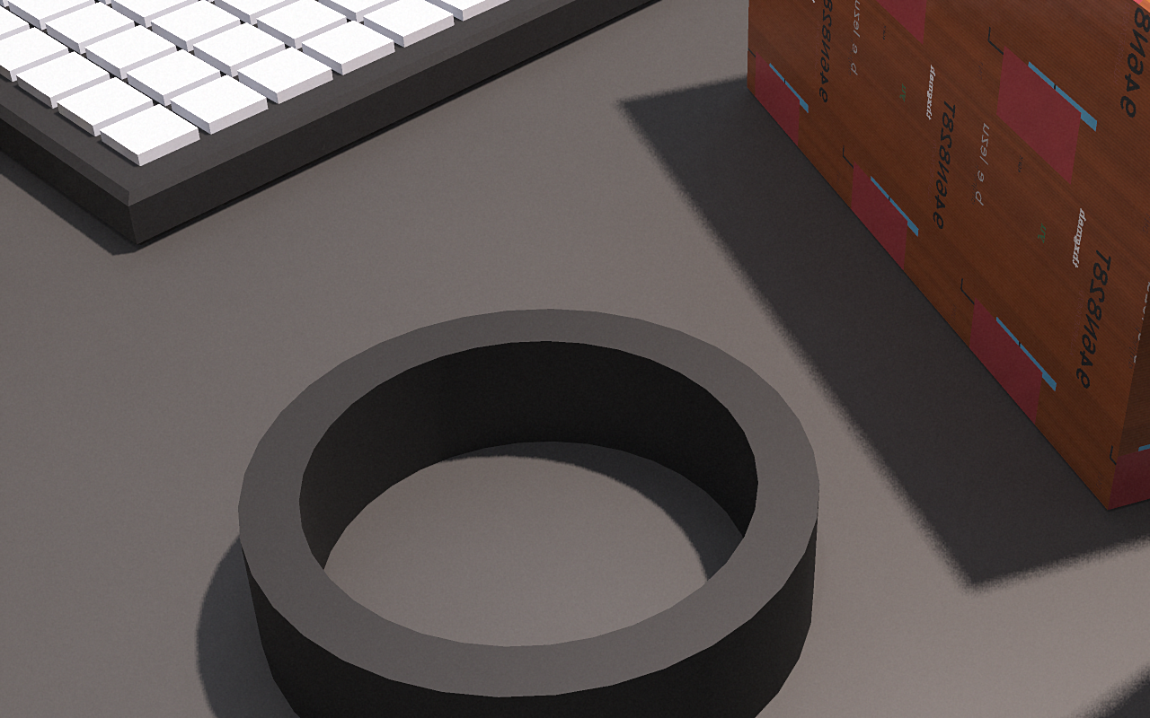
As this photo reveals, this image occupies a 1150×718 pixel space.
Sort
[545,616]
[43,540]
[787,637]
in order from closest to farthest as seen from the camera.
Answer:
[787,637], [545,616], [43,540]

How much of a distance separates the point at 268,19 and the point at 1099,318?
9.17 inches

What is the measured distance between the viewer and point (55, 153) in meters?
0.41

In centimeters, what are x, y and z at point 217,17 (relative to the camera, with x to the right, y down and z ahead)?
(-9.0, -8.6, 45.6)

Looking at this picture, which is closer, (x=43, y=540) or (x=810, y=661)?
(x=810, y=661)

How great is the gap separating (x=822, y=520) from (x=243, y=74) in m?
0.19

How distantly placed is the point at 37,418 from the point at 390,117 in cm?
12.4

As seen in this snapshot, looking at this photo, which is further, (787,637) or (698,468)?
(698,468)

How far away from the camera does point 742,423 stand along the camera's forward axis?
1.020 ft

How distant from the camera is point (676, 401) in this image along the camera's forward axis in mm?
327

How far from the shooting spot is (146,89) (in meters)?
0.43

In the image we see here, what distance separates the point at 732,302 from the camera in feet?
1.25

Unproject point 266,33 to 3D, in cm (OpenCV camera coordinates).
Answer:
(-7.6, -8.0, 44.8)

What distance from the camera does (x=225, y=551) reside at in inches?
12.82

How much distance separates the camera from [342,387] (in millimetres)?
323

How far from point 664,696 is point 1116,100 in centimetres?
11.9

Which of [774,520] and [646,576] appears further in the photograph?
[646,576]

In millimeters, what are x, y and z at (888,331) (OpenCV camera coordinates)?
(64, -6, 370)

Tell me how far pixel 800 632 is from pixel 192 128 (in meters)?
0.20

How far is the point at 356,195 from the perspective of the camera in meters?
0.42

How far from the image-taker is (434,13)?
1.486ft

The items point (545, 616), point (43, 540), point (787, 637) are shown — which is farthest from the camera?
point (43, 540)

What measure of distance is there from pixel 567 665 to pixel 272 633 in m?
0.05
